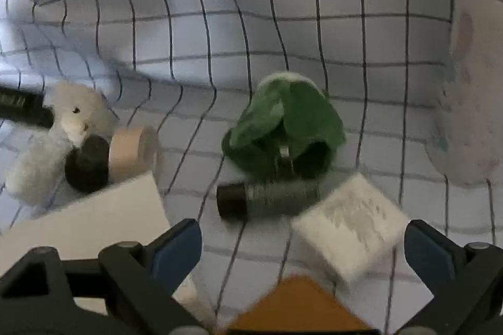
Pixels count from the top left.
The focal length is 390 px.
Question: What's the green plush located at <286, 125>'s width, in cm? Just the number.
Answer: 6.8

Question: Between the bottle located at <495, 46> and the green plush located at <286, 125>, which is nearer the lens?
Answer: bottle

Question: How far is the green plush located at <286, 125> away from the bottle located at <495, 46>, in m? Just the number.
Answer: 0.132

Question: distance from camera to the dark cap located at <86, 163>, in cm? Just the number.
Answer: 25.9

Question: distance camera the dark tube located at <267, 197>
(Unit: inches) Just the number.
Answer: 9.9

